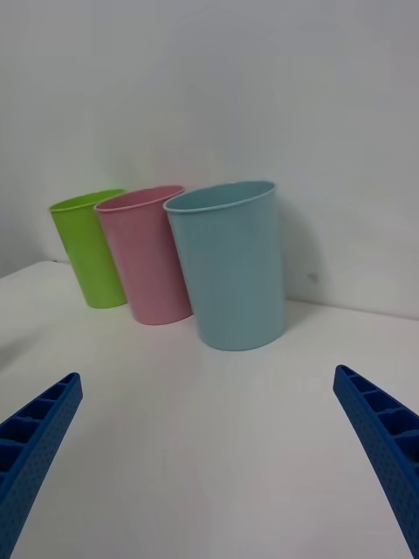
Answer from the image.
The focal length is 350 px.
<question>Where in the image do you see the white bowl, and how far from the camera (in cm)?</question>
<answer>no white bowl in view</answer>
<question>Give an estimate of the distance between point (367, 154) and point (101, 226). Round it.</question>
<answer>45 centimetres</answer>
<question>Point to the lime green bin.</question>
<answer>(88, 245)</answer>
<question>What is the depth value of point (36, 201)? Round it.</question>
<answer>100 centimetres</answer>
